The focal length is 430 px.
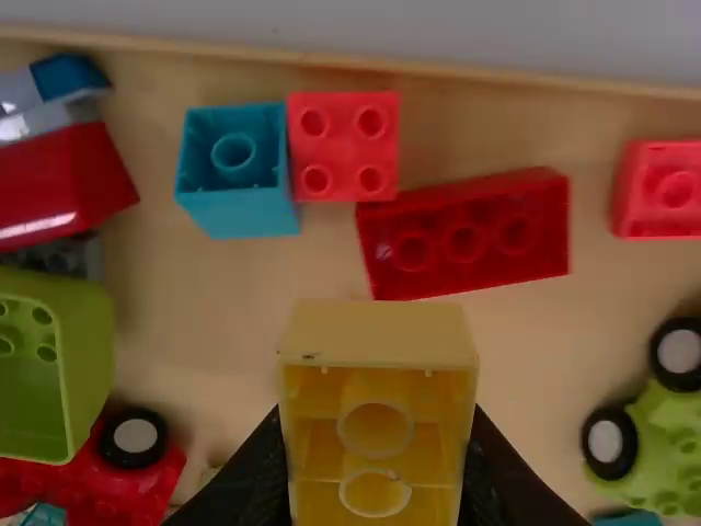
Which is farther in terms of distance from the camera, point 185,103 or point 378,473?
point 185,103

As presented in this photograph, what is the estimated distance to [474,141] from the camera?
146 mm

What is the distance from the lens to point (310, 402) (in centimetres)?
7.7

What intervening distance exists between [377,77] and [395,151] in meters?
0.029

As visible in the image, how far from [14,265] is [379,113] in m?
0.139

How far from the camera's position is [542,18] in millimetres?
130

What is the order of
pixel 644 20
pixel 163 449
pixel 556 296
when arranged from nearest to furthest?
1. pixel 644 20
2. pixel 556 296
3. pixel 163 449

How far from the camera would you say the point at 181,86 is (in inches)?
5.54

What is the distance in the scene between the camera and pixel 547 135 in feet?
0.472

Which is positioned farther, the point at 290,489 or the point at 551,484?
the point at 551,484

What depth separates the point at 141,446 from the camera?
0.187 meters

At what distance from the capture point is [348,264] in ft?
0.542

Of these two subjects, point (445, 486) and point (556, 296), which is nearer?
point (445, 486)

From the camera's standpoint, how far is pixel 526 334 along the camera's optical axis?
0.176 metres

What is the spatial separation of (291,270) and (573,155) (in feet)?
0.359

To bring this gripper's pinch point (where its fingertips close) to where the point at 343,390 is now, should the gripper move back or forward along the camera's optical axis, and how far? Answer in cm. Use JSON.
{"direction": "back", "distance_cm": 1.9}

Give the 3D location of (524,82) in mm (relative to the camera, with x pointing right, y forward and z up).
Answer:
(50, 130, 57)

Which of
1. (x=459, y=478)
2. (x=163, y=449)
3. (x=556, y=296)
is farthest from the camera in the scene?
(x=163, y=449)

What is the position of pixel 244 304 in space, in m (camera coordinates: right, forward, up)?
(-0.047, 0.173, -0.015)

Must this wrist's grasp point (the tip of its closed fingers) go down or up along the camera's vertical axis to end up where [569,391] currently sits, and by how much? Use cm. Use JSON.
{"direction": "down", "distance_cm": 2.0}

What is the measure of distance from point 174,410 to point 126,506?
44mm

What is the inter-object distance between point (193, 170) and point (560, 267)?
121mm

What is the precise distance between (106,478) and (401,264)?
15.8 cm

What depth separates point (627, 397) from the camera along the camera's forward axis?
0.187 m

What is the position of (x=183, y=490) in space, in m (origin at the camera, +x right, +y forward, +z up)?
(-0.091, 0.218, -0.115)

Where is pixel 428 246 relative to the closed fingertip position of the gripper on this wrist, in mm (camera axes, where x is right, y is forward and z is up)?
(22, 46, 41)

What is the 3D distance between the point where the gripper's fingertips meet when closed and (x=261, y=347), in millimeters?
97
